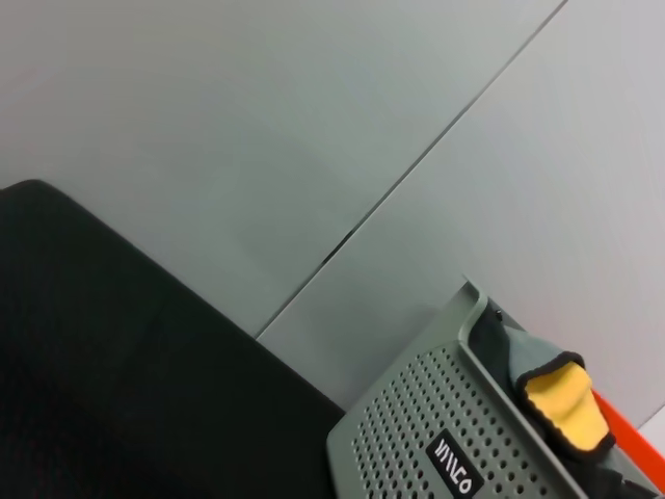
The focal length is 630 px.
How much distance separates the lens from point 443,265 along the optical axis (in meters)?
0.64

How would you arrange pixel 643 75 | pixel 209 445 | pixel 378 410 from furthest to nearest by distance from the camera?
pixel 643 75 → pixel 378 410 → pixel 209 445

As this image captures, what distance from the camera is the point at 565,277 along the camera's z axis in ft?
2.13

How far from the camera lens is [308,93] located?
0.59 meters

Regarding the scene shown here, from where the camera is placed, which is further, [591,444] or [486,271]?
[486,271]

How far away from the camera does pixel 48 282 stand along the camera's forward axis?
44.6 cm

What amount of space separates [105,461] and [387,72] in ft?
1.33

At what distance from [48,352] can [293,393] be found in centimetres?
26.6

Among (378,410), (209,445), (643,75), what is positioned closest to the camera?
(209,445)

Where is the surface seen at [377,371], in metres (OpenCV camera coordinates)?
(0.040, 0.126, 0.662)

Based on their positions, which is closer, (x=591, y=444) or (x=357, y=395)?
(x=591, y=444)

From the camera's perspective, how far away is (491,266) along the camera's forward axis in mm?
642

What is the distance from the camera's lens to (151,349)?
0.47 meters

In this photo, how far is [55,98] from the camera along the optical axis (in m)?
0.57

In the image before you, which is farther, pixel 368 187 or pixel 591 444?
pixel 368 187

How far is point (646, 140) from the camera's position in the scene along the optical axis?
61.9cm

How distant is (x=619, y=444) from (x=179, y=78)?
55.1 cm

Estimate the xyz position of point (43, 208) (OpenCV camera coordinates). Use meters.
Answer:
(-0.247, -0.036, 0.528)

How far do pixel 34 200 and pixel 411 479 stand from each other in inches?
14.76

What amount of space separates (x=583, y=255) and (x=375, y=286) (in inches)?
8.44

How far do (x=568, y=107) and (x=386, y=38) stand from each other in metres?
0.19

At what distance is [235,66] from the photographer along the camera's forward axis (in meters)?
0.57

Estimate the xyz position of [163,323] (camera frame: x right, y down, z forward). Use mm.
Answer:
(-144, 59, 518)
